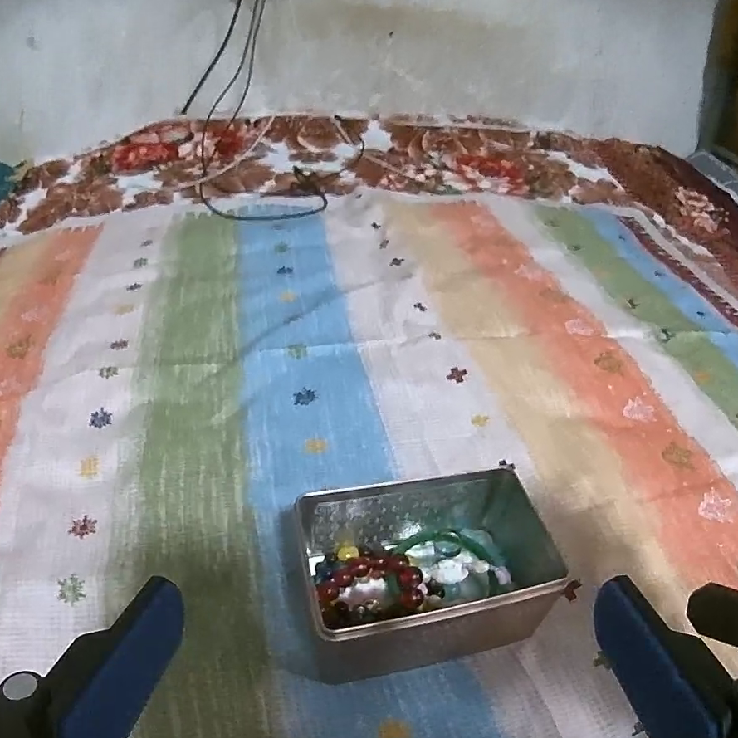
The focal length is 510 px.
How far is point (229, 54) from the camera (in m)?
0.77
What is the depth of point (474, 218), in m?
0.77
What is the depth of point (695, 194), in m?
0.97
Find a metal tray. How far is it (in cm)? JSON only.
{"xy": [492, 502], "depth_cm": 33.8}
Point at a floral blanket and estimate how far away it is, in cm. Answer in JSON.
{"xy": [570, 311], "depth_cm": 59.5}
